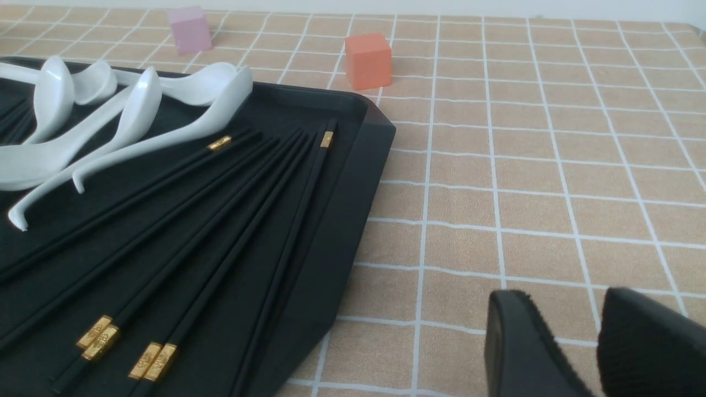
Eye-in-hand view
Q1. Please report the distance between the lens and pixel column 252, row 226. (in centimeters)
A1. Roughly 33.8 cm.

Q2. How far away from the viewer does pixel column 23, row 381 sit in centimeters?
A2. Roughly 6.4 cm.

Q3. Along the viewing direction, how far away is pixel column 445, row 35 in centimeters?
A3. Roughly 57.8 cm.

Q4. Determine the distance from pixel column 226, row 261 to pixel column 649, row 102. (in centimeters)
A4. Roughly 40.0 cm.

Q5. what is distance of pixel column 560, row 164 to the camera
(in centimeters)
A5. Roughly 39.8 cm.

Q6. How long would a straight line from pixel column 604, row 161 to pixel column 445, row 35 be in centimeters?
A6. Roughly 26.0 cm.

